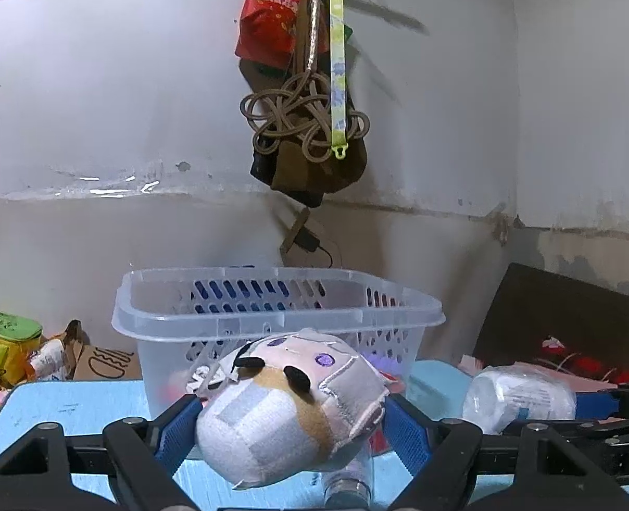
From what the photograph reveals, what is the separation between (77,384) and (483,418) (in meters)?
0.396

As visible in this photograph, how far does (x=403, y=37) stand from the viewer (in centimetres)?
114.7

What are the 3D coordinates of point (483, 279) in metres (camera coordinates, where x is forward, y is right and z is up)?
(1.346, 0.628, -0.073)

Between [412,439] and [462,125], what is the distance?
1.345 metres

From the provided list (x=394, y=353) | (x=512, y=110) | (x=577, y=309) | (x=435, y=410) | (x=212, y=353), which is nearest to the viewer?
(x=212, y=353)

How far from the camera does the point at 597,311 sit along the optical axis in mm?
919

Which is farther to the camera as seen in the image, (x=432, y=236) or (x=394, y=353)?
(x=432, y=236)

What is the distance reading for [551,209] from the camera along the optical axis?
1.194 m

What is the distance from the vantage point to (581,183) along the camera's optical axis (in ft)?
3.505

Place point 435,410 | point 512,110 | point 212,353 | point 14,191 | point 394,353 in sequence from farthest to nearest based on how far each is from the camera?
point 512,110 → point 14,191 → point 435,410 → point 394,353 → point 212,353

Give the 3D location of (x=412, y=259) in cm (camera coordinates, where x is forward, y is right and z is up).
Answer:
(124.2, 31.8, -0.9)

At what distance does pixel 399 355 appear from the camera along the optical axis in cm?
33.3

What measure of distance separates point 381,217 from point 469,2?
999mm

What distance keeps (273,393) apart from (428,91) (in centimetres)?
129.6

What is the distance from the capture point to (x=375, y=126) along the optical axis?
115.0 cm

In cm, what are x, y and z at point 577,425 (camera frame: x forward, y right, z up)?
(13.6, 12.4, -7.2)

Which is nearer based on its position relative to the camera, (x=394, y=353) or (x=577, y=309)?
(x=394, y=353)

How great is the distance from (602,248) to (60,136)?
162.5cm

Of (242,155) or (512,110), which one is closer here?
(242,155)

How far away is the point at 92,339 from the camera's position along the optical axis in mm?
945

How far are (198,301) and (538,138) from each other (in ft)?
4.512

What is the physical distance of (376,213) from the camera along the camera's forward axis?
3.880 feet

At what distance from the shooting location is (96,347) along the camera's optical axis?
0.954 metres
